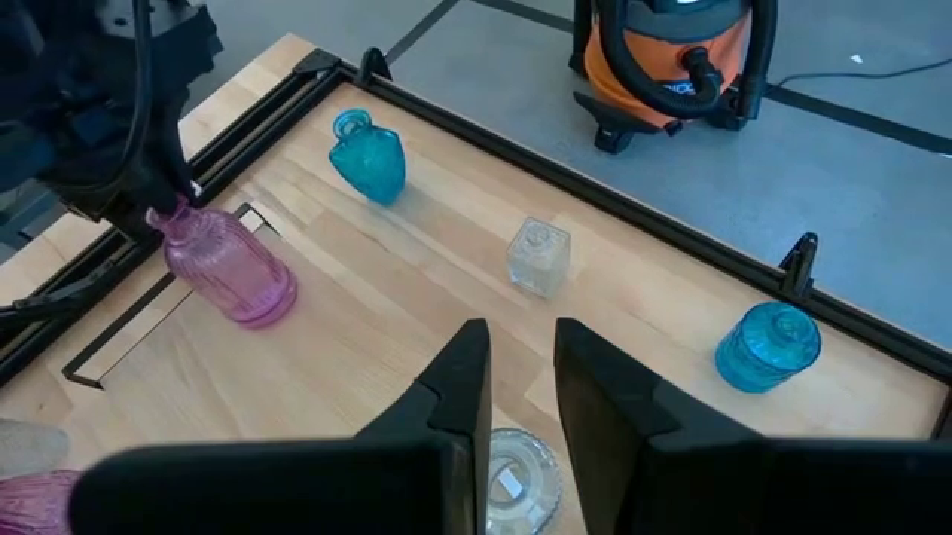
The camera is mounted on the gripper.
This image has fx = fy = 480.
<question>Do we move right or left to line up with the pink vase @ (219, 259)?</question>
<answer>Left.</answer>
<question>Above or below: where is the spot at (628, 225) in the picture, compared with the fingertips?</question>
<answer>Above.</answer>
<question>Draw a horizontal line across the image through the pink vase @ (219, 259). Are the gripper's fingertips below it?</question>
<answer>Yes.</answer>
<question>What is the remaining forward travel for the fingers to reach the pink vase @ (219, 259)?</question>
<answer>236 millimetres.</answer>
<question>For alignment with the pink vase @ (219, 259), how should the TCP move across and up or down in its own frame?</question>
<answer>Left by 198 millimetres, down by 65 millimetres.</answer>
